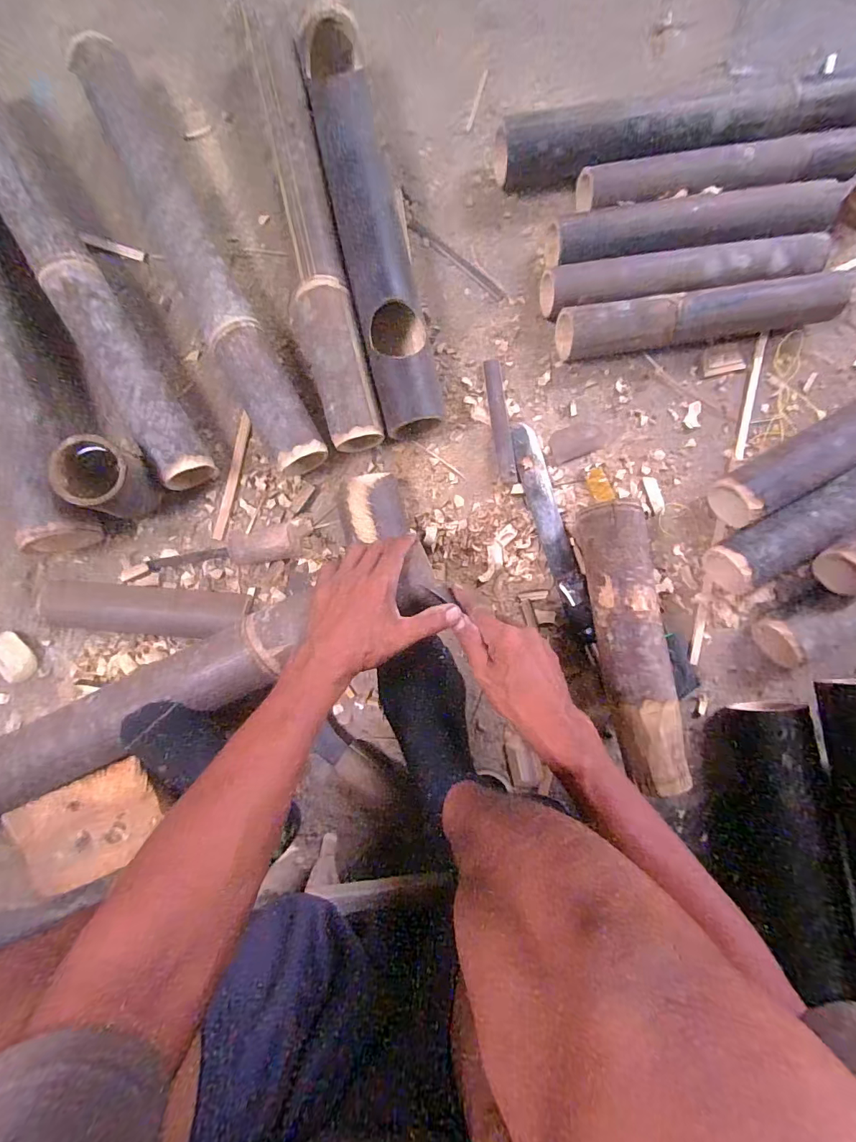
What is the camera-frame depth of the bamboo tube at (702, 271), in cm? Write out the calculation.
Edges: (539, 297), (829, 243)
Physical size across the view ≈ 38.2 cm
Apparent size = sqrt((829 - 539)^2 + (297 - 243)^2) = 295 px
Focal length ≈ 440 px
Distance = focal length * physical size / apparent size = 440 * 38.2 / 295 = 57.0 cm
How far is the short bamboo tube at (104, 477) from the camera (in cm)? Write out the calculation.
Edges: (49, 460), (160, 497)
Physical size across the view ≈ 13.6 cm
Apparent size = sqrt((160 - 49)^2 + (497 - 460)^2) = 117 px
Distance = focal length * physical size / apparent size = 440 * 13.6 / 117 = 51.1 cm
